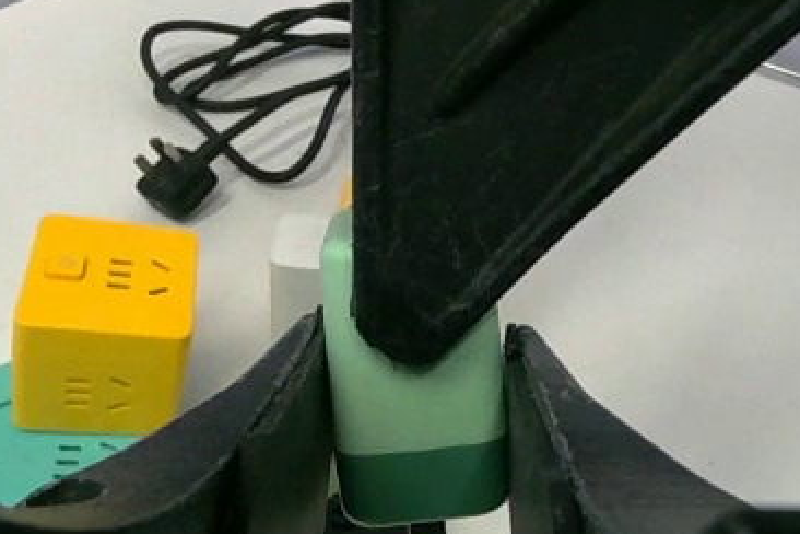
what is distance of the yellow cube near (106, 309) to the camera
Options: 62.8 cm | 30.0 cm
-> 30.0 cm
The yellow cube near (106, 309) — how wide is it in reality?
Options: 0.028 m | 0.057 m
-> 0.057 m
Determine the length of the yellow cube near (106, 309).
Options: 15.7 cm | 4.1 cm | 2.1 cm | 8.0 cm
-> 8.0 cm
